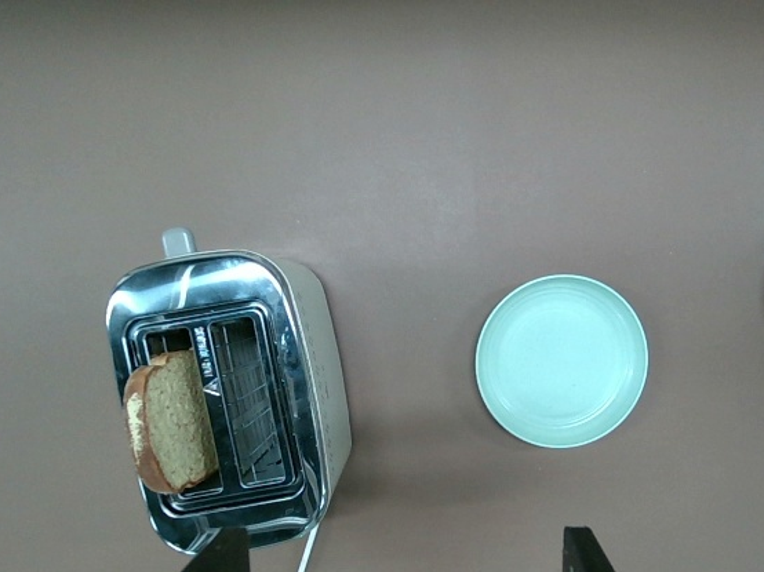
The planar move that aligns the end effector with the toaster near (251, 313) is 142 mm left and 57 mm up.
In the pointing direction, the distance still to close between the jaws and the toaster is 267 mm.
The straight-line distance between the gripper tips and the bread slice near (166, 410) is 315 mm.
